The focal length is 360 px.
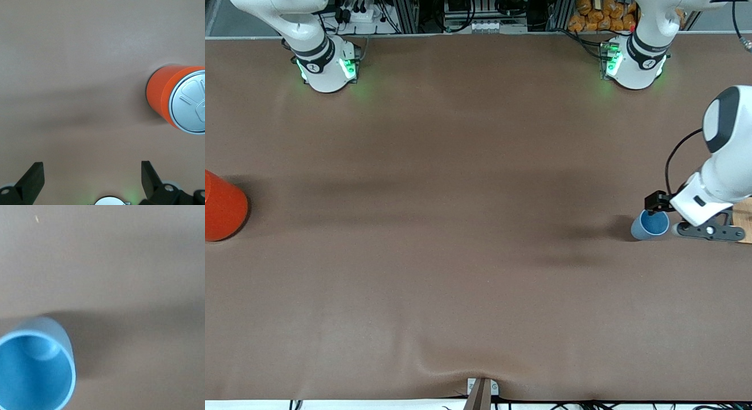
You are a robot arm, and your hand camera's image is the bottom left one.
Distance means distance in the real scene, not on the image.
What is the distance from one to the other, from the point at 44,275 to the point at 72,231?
0.056 metres

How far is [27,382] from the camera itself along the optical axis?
1.166ft

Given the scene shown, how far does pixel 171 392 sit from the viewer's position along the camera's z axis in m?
0.420

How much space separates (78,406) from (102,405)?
29 mm

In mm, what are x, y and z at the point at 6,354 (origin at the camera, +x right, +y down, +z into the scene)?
(-99, 49, 359)

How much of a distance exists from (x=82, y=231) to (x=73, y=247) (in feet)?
0.065

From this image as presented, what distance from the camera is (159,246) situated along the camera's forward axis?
38.4cm

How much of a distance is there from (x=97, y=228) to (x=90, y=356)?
0.142 m

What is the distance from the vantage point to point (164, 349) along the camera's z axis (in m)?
0.409

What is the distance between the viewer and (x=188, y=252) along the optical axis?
1.273 ft

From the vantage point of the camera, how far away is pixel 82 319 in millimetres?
395

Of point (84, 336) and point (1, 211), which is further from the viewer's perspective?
point (84, 336)

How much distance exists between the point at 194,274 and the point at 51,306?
15.8cm

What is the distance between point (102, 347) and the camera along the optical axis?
40.3cm

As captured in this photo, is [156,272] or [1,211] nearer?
[1,211]

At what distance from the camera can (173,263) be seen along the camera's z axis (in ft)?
1.277

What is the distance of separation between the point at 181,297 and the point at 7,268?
19.2 cm

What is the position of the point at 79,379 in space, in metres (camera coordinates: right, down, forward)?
(-0.028, 0.082, 0.409)

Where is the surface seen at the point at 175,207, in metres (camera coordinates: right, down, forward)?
(0.075, -0.105, 0.377)

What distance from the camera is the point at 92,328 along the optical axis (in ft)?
1.305
